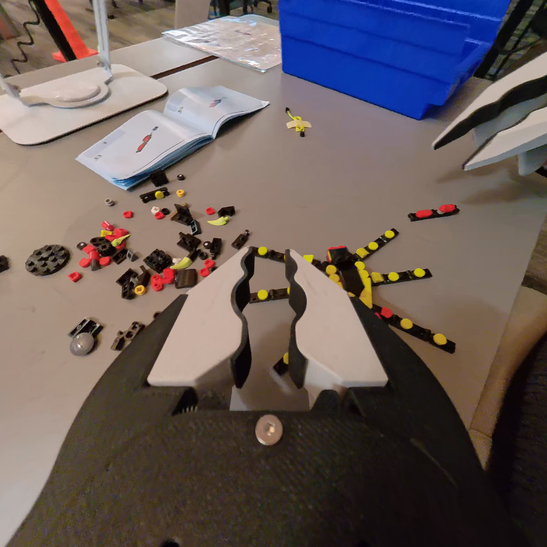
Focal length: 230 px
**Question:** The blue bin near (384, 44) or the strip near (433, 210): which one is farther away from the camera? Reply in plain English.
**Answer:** In terms of distance to the camera, between the blue bin near (384, 44) and the strip near (433, 210) the larger belongs to the blue bin.

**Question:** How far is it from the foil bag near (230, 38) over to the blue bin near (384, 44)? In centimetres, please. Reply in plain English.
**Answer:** The vector from the foil bag near (230, 38) to the blue bin near (384, 44) has a length of 38.6 centimetres.

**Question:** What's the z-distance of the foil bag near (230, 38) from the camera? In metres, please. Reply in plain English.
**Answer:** In camera coordinates, the foil bag near (230, 38) has a depth of 0.510 metres.

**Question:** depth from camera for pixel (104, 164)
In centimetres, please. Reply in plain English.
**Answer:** Pixel (104, 164) is at a depth of 26.4 centimetres.

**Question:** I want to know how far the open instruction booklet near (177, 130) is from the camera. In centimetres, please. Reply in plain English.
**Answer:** The depth of the open instruction booklet near (177, 130) is 29.1 centimetres.

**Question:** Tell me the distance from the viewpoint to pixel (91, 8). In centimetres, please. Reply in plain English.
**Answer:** Along the camera's viewing axis, pixel (91, 8) is 299.6 centimetres out.

